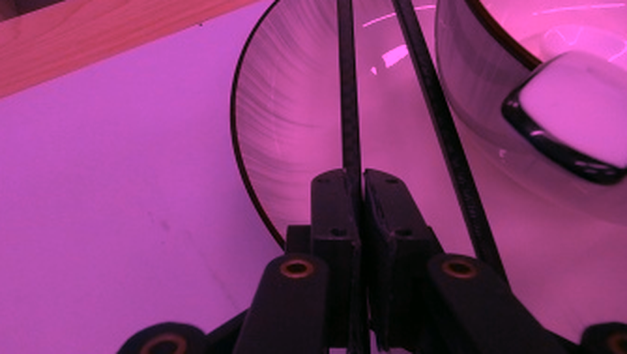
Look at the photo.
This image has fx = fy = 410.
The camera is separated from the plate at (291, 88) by 15.4 cm.
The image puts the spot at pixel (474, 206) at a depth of 8.8 cm.
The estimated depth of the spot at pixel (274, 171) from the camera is 12.9 cm.
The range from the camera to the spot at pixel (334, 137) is 15.2 cm.
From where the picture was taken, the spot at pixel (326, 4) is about 16.8 cm away.
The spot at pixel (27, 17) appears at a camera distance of 24.2 cm.
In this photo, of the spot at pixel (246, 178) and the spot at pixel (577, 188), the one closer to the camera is the spot at pixel (577, 188).
